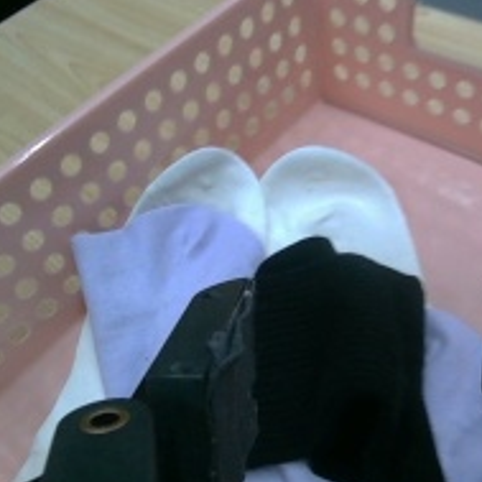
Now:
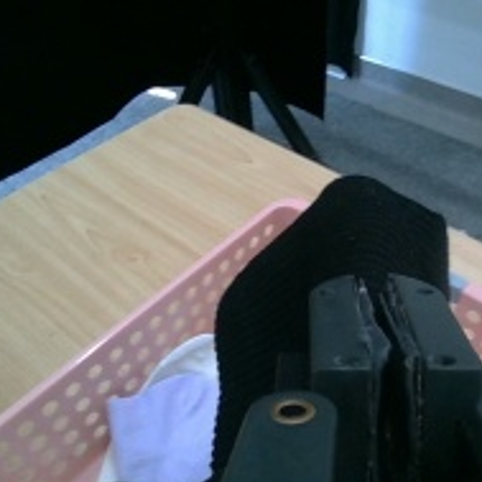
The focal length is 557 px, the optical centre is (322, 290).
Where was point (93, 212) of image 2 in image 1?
[77, 44]
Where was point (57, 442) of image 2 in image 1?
[4, 294]
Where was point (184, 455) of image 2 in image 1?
hidden
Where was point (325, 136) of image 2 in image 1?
hidden
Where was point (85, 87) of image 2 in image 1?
out of view
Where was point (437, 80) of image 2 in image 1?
out of view
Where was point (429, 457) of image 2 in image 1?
on the gripper
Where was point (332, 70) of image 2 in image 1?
out of view
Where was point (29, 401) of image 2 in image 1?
out of view
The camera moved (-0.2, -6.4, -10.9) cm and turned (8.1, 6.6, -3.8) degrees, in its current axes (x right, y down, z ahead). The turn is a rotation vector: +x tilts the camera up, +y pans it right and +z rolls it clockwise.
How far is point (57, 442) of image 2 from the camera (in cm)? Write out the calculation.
Match in image 1: (4, 294)
Lens distortion: small
Corrected for the turn = (4, 294) rotated by (-8.1, -6.6, 3.8) degrees = (-93, 351)
Parallax in x = -93 − 57 = -150 px
Pixels from centre = -93 − 322 = -415 px
Depth = (focal length × move right − pixels from centre × move ahead) / parallax = (557 × (-0.2) − (-415) × (-10.9)) / (-150) = (-111.4 − 4523.5) / (-150) = -4634.9 / (-150) = 30.9 cm
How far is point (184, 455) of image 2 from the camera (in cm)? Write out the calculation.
Match in image 1: hidden, so can't triangulate
Depth by eye ≈ 32.9 cm
